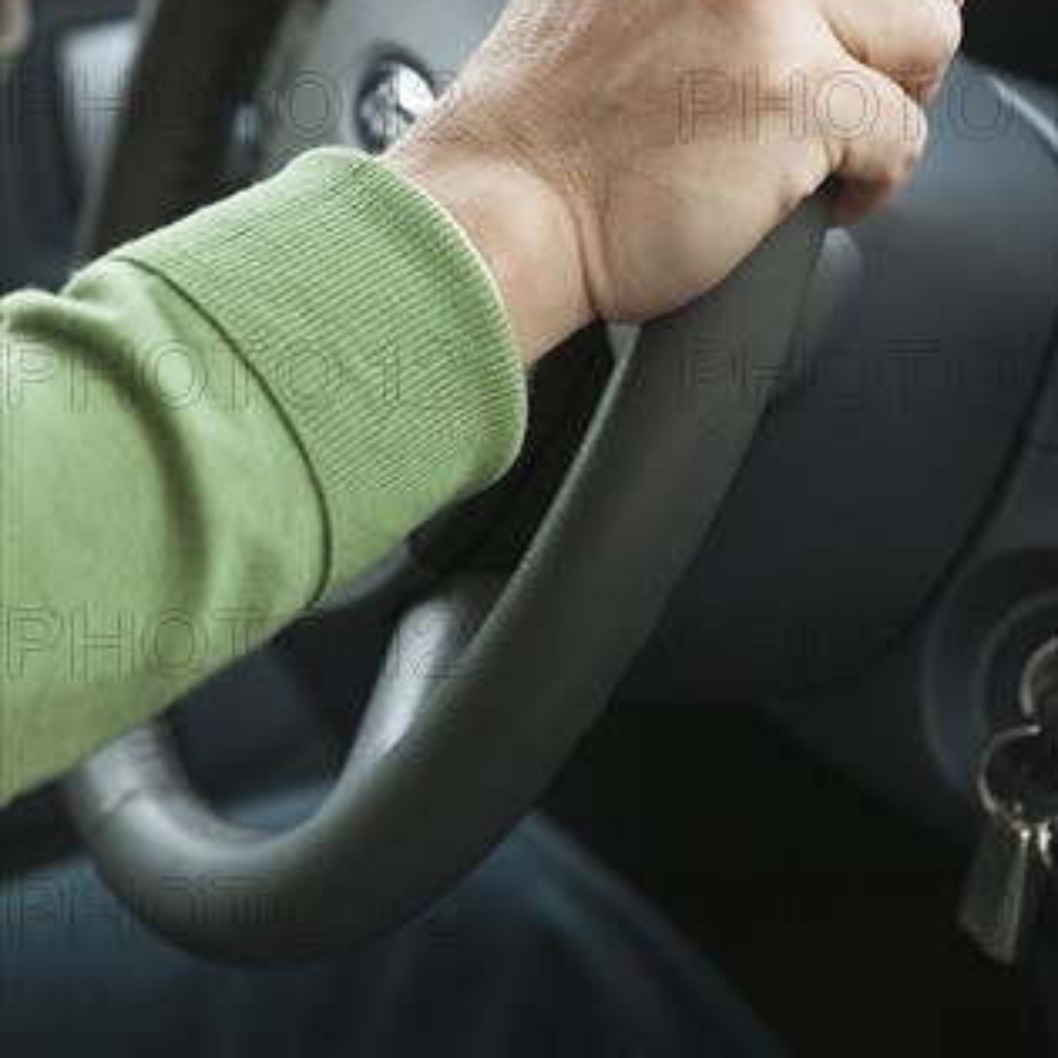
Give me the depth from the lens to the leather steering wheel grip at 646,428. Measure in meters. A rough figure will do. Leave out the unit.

0.79

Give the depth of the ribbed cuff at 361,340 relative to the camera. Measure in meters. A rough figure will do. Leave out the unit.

0.77

